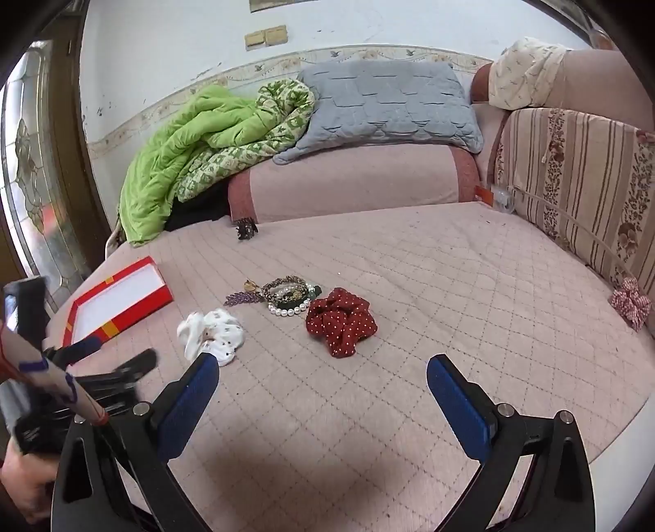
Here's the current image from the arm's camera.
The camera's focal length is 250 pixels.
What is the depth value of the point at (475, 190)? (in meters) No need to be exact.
roughly 0.64 m

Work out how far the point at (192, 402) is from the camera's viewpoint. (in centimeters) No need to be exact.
roughly 8 cm

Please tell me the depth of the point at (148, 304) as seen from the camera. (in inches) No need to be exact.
roughly 14 in

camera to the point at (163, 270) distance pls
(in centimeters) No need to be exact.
roughly 52 cm

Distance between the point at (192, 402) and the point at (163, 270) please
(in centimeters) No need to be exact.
roughly 57 cm

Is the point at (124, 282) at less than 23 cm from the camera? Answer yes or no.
no

